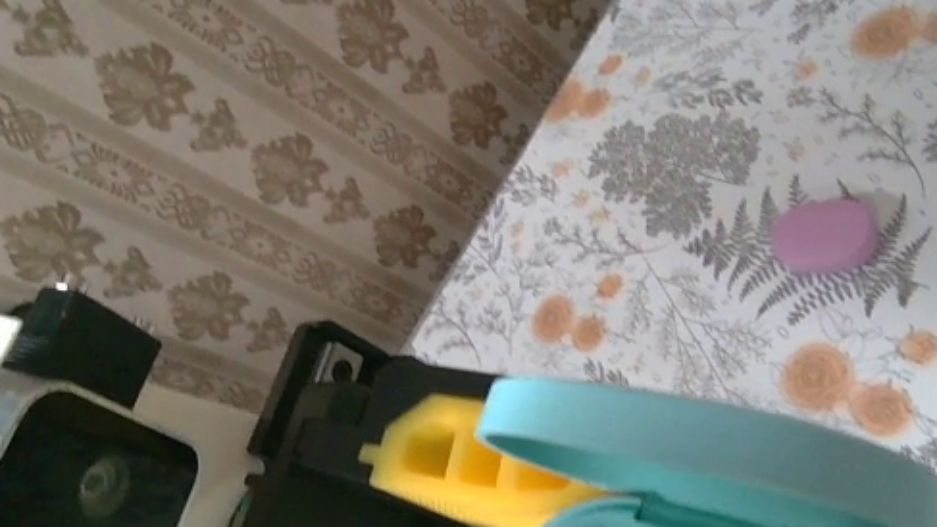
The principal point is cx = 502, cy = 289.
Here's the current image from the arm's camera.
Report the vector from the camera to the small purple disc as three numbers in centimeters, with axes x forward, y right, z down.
(44.1, 19.0, -3.1)
